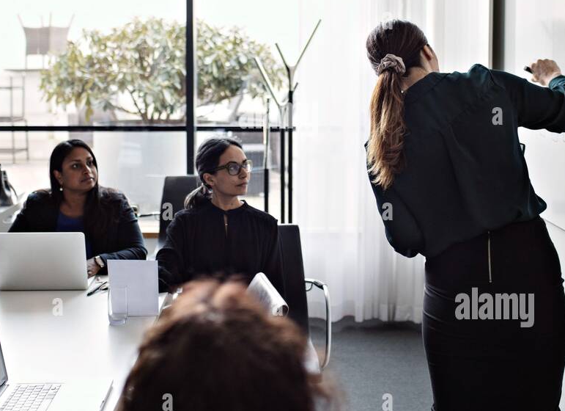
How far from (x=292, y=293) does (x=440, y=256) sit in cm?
86

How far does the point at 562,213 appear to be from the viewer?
98.8 inches

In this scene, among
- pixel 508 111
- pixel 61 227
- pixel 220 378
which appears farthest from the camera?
pixel 61 227

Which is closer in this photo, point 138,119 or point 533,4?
point 533,4

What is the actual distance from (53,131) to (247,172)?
239cm

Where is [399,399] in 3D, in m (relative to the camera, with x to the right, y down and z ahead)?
(0.53, 0.88, 3.68)

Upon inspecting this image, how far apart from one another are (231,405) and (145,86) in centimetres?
438

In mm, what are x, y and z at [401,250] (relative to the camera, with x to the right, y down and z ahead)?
(349, 131, 2315)

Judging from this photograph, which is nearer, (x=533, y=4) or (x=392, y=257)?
(x=533, y=4)

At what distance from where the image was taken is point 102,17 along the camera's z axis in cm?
498

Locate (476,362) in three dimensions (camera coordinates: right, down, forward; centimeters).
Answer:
(54, 43, 223)

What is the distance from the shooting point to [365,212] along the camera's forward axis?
4.84 m

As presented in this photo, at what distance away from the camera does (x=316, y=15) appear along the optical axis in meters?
4.70

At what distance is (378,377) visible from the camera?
3950 mm

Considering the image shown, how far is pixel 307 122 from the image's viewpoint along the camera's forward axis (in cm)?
482

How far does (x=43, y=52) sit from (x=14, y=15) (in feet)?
0.99

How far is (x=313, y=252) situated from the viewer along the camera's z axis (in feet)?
16.2

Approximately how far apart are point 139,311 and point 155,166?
260 centimetres

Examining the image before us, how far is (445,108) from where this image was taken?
213cm

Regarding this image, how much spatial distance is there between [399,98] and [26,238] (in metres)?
1.46

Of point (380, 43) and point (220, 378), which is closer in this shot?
point (220, 378)

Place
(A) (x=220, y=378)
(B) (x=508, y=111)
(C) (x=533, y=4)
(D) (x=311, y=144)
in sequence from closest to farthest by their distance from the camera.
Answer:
(A) (x=220, y=378) < (B) (x=508, y=111) < (C) (x=533, y=4) < (D) (x=311, y=144)

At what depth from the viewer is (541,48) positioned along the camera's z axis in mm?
2563
